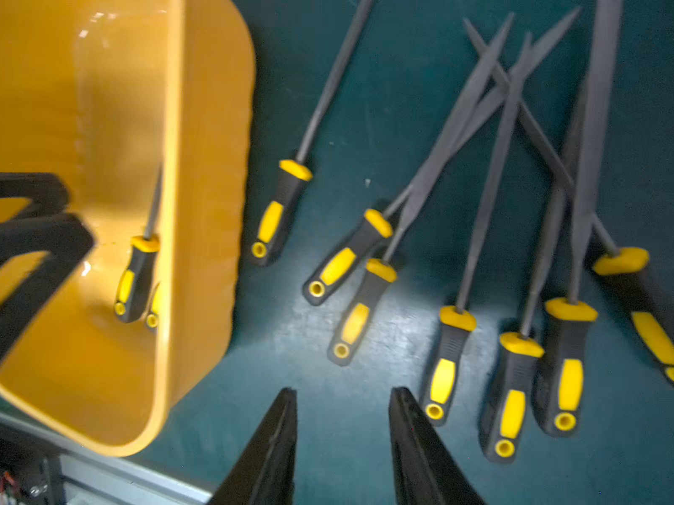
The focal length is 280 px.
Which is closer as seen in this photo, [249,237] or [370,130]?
[370,130]

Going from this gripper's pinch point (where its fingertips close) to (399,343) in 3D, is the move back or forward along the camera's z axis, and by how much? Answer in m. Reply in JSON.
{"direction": "forward", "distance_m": 0.068}

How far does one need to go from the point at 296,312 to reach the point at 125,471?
0.718 feet

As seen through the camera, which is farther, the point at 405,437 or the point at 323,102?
the point at 323,102

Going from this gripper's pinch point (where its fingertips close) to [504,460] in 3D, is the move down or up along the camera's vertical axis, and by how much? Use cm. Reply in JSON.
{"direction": "down", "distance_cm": 4.7}

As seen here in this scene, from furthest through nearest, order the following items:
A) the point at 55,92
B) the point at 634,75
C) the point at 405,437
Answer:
1. the point at 55,92
2. the point at 634,75
3. the point at 405,437

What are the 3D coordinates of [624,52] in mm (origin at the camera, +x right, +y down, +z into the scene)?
(122, -80, 124)

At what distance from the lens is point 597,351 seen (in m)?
0.140

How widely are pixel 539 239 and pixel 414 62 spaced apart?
0.103 metres

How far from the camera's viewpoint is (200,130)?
12.2cm

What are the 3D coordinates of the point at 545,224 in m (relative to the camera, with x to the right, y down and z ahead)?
(0.099, -0.012, 0.137)

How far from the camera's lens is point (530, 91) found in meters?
0.134

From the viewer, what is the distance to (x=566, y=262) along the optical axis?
0.138 meters

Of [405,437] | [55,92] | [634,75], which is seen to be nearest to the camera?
[405,437]

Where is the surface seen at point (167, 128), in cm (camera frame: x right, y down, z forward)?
(-6.8, -4.6, 11.1)

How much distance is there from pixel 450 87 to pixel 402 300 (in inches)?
4.14

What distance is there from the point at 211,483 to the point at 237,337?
0.116 meters

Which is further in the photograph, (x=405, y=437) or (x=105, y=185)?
(x=105, y=185)

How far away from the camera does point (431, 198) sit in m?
0.151

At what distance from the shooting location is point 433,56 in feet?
0.469

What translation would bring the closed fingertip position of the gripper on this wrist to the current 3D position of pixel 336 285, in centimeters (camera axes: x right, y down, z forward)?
(0.2, -3.3, 6.3)

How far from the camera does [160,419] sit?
0.133 metres

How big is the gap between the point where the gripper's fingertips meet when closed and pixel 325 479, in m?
0.128

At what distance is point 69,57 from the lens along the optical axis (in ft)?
0.622

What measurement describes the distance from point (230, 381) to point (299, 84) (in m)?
0.186

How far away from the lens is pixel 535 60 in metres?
0.131

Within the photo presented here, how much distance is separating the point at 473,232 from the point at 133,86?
23.4 centimetres
